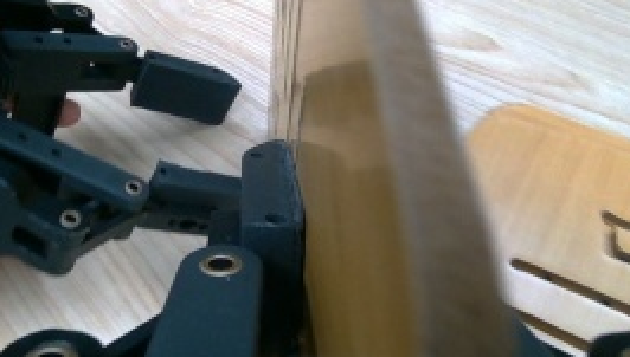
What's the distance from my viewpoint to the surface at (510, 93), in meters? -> 0.207 m
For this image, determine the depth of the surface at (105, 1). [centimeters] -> 28.6 cm
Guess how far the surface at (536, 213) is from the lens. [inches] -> 6.6 in
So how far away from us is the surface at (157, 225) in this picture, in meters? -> 0.159 m
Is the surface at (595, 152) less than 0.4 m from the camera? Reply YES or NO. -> YES
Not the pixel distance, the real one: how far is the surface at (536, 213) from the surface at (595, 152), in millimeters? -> 31 mm
